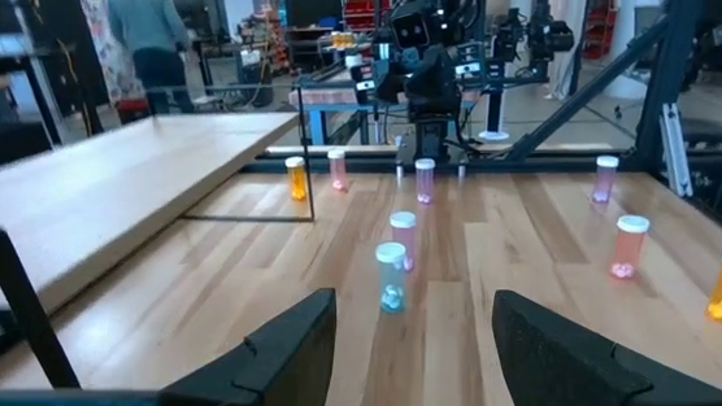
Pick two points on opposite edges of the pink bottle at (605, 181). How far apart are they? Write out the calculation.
Actual span ≈ 6.4 cm
Opposite edges: (603, 201), (608, 156)
Span in the image = √((608 − 603)² + (201 − 156)²) = 45 px
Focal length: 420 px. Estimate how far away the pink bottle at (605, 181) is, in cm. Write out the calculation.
Distance = focal length × actual span ÷ span in the image = 420 × 6.4 ÷ 45 = 59.7 cm
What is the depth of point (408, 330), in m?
0.37
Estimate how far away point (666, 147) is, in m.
0.66
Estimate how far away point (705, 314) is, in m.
0.37
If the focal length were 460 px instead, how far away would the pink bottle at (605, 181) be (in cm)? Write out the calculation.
Distance = focal length × actual span ÷ span in the image = 460 × 6.4 ÷ 45 = 65.4 cm
